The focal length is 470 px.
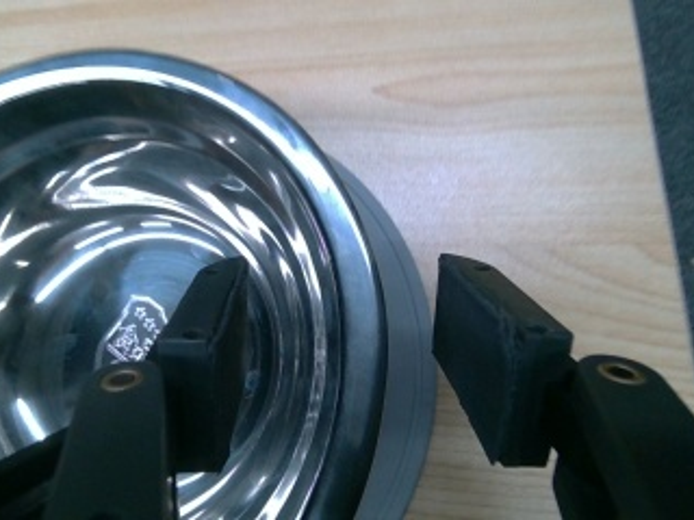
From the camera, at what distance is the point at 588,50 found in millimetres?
153

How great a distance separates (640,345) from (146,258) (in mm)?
135

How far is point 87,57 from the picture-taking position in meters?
0.106

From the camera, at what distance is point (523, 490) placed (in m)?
0.124

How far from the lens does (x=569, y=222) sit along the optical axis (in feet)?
0.460

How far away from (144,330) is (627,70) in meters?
0.161

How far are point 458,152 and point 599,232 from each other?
0.149ft

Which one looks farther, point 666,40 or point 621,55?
point 666,40

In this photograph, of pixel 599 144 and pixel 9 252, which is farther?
pixel 599 144

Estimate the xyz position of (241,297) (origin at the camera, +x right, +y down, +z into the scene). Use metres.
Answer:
(-0.020, 0.007, 0.089)

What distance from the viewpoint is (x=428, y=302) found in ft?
0.447

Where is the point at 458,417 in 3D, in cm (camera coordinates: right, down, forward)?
(3.0, 4.2, 12.9)

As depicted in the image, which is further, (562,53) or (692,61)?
(692,61)

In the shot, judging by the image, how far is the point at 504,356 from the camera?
73 mm

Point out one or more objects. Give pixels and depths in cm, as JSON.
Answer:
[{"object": "bowl", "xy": [96, 261], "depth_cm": 12.6}]

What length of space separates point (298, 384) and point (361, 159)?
0.073 m

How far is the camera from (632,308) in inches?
5.25

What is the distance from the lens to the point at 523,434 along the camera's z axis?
75 millimetres
